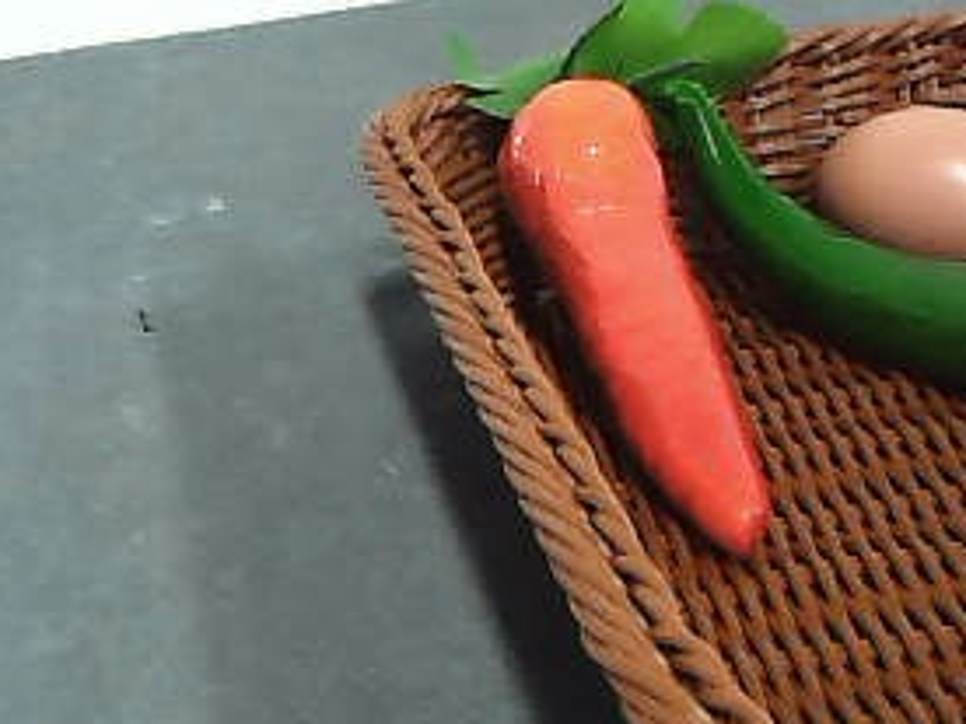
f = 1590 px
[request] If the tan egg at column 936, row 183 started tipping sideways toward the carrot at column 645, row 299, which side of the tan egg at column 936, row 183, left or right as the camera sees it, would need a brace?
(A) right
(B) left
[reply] B
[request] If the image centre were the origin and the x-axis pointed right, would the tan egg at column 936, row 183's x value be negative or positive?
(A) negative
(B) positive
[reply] B
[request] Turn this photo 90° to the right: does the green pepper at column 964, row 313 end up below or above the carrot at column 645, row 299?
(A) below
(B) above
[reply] A
